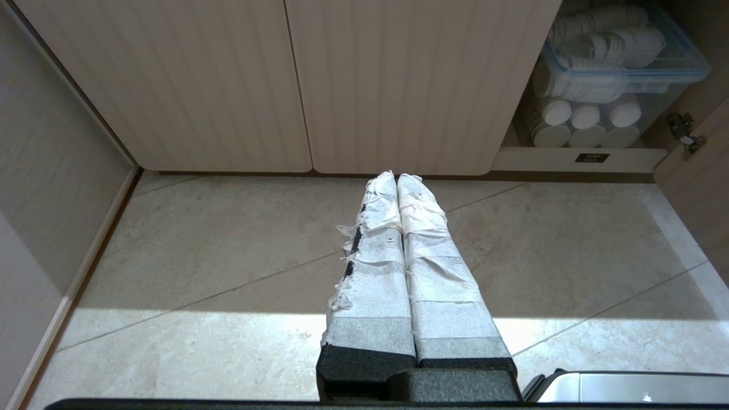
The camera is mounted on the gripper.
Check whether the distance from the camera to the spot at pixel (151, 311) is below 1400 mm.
yes

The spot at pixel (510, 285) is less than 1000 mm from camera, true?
yes

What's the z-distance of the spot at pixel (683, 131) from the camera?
Its depth is about 809 mm.

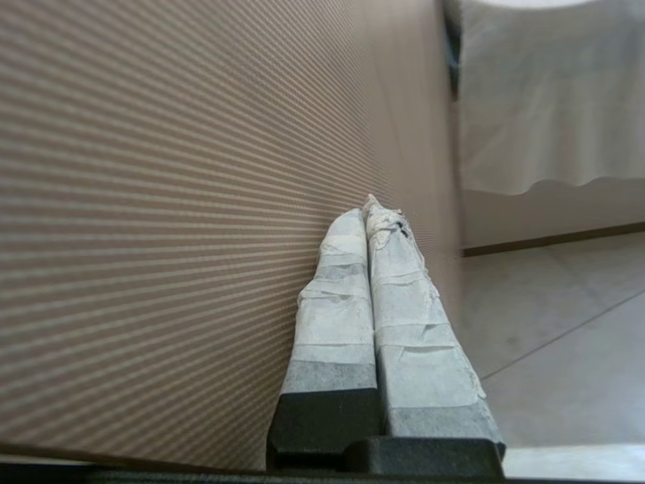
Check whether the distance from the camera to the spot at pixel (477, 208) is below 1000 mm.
yes

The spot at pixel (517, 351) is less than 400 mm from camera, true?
no

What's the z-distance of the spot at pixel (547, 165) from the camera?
Its depth is about 610 mm.

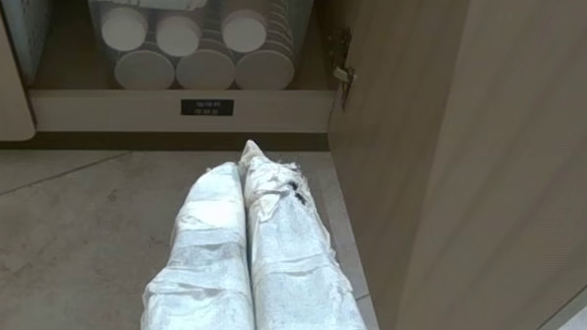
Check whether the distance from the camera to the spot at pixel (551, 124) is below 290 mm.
no

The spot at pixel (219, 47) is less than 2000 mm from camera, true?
yes

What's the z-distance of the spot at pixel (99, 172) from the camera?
Its depth is about 894 mm.

